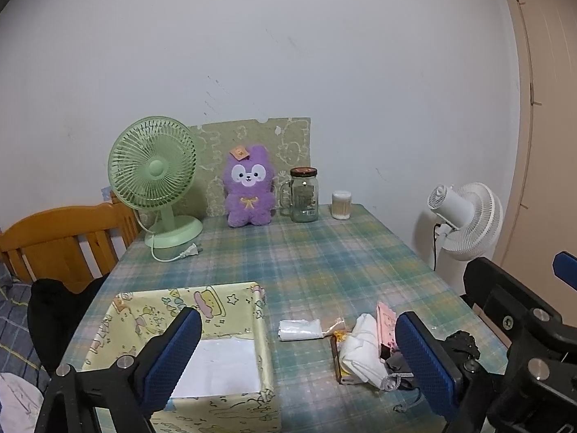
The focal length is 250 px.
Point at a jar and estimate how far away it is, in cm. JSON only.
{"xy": [304, 189], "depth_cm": 65.3}
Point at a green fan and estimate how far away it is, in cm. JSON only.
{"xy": [152, 160], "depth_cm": 44.6}
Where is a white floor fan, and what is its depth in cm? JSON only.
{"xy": [469, 211], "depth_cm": 68.9}
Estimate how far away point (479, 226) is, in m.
0.650
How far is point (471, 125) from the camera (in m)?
0.760
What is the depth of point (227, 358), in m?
0.292
